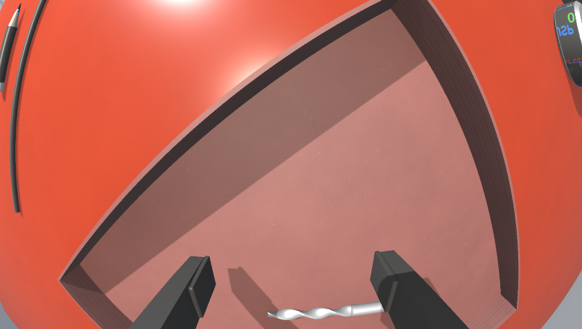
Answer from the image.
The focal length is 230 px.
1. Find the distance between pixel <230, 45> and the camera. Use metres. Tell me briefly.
Relative to the camera, pixel <230, 45> sits at a depth of 0.095 m.
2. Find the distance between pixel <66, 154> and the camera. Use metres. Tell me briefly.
Relative to the camera, pixel <66, 154> sits at a depth of 0.102 m.
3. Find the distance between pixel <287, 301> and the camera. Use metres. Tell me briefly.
Relative to the camera, pixel <287, 301> sits at a depth of 0.118 m.
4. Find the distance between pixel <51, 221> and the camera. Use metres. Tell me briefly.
Relative to the camera, pixel <51, 221> sits at a depth of 0.112 m.
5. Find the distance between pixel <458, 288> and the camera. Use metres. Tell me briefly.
Relative to the camera, pixel <458, 288> sits at a depth of 0.122 m.
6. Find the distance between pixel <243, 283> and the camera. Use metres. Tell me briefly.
Relative to the camera, pixel <243, 283> sits at a depth of 0.115 m.
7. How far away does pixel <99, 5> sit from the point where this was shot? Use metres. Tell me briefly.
From where the picture was taken, pixel <99, 5> is about 0.085 m away.
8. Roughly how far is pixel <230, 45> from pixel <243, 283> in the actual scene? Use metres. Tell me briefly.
Pixel <230, 45> and pixel <243, 283> sit about 0.122 m from each other.
